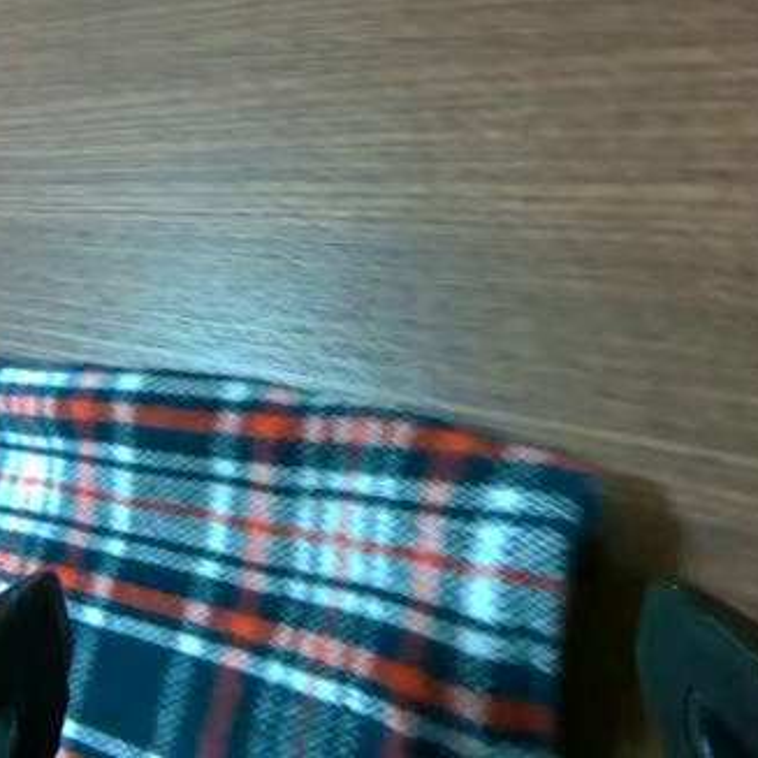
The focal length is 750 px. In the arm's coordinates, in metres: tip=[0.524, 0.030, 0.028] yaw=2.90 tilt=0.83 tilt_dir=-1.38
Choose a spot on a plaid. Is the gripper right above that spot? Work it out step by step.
Plaid: at (304, 545)
Going straight down, the gripper lands at: (445, 607)
Gap right in the image ≈ -0.029 m
Gap up in the image ≈ 0.010 m
Image right, in the arm's axes = (cos(yaw), sin(yaw)) = (cos(2.90), sin(2.90)) = (-0.971, 0.239)
Image up, in the arm's axes = (-sin(yaw), cos(yaw)) = (-0.239, -0.971)
Move = gap right × image right + gap up × image up = -0.029 × (-0.971, 0.239) + 0.010 × (-0.239, -0.971) = (0.026, -0.017) m
Goal = tip + move = (0.524, 0.030) + (0.026, -0.017) = (0.550, 0.013) m
Distance to move = √(0.026² + (-0.017)²) = 0.031 m
Lined up (within 0.02 m)? 0.031 ≥ 0.02, so no
